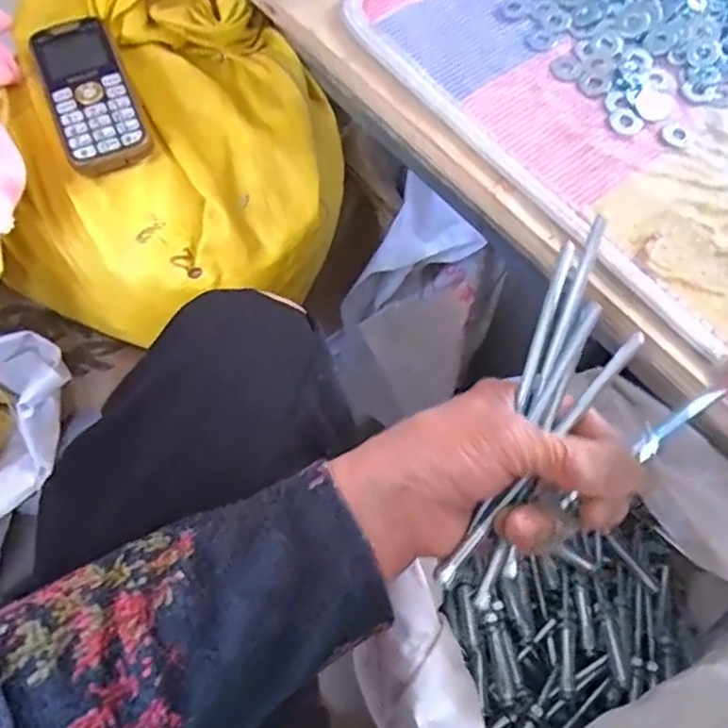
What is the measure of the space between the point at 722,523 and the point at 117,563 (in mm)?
346

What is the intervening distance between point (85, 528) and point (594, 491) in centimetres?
25.6

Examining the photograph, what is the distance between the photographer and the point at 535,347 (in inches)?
12.40

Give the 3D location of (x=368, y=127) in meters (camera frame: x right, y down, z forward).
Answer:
(0.004, -0.209, 0.582)

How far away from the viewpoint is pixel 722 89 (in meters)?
0.40

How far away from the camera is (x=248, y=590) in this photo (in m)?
0.28

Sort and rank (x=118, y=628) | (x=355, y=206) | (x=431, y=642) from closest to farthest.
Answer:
1. (x=118, y=628)
2. (x=431, y=642)
3. (x=355, y=206)

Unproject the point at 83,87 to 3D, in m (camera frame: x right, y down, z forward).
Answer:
(-0.202, -0.199, 0.473)

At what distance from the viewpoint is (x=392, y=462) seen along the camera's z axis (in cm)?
28.7

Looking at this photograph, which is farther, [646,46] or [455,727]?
[646,46]

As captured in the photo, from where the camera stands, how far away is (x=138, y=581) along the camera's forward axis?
0.29 metres

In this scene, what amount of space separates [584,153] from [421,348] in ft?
0.91

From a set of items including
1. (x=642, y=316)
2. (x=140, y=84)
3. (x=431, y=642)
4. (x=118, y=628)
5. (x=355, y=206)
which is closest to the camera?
(x=118, y=628)

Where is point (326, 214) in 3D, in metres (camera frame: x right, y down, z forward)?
(-0.029, -0.116, 0.512)

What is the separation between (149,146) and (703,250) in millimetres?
367

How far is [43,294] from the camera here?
498 millimetres

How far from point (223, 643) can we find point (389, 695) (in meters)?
0.16

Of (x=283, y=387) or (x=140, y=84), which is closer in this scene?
(x=283, y=387)

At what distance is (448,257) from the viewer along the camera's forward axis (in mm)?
557

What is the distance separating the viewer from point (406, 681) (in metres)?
0.39

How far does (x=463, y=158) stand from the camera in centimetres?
39.7

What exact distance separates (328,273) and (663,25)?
31.1 cm
